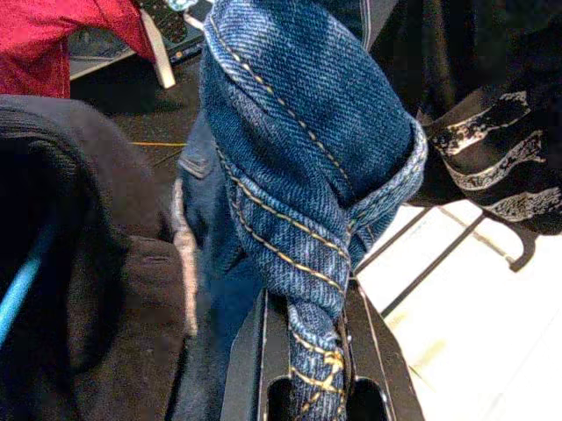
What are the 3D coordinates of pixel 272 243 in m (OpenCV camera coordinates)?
(-0.002, 0.007, 0.076)

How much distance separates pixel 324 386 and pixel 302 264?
23 millimetres

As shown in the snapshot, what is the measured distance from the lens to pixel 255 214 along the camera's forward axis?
0.078 meters

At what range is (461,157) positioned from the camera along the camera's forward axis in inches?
15.59

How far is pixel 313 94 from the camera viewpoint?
7.6 cm

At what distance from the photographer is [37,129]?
128mm

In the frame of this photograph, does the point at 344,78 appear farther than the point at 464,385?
No

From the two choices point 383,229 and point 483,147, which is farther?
point 483,147

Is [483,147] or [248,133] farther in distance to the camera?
[483,147]

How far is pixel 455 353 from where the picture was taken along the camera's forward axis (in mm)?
846

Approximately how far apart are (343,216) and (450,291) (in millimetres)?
982

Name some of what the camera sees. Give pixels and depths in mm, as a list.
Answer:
- jeans (306, 203): 76 mm

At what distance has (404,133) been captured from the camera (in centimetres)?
8.4

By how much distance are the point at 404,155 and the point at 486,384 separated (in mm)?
939

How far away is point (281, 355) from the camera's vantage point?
6.8cm

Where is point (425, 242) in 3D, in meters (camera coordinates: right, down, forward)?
(0.407, 0.094, 1.026)

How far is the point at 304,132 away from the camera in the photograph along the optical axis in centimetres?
7.8
